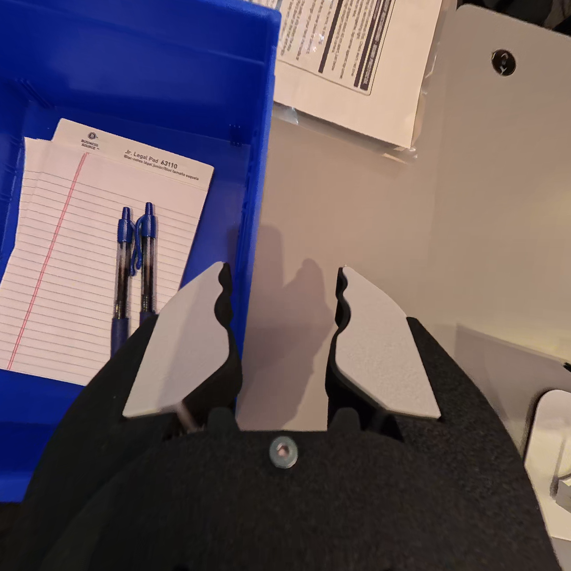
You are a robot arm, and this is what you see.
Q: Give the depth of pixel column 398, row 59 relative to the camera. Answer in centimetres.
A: approx. 25.0 centimetres
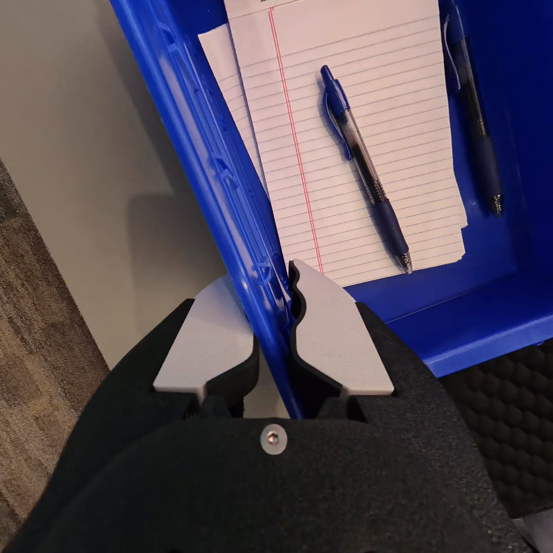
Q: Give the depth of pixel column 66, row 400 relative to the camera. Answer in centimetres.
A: approx. 99.7 centimetres
